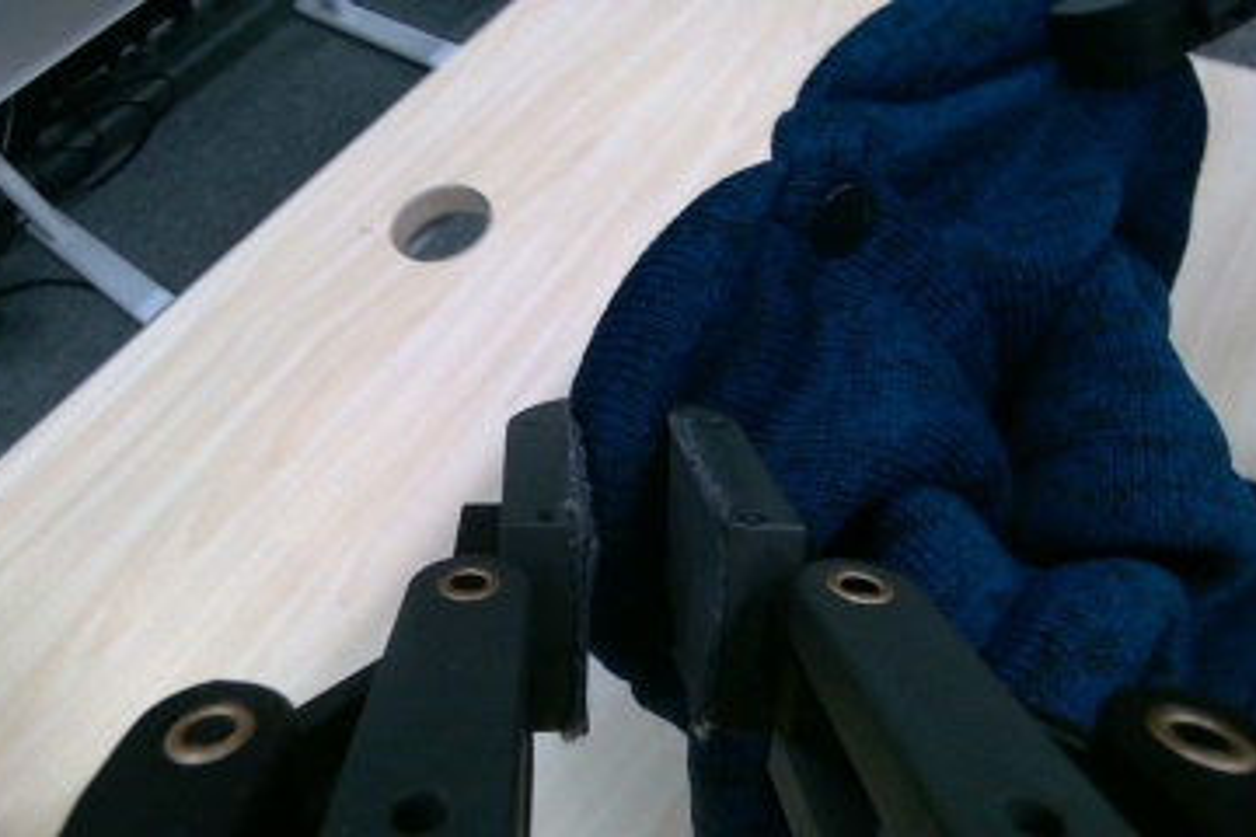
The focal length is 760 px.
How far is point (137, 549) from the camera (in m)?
0.306
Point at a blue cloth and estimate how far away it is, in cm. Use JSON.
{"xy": [898, 298], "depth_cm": 11.2}
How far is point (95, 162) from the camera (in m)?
1.780
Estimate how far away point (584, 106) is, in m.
0.388
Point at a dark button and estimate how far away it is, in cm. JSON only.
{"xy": [846, 217], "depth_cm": 10.9}
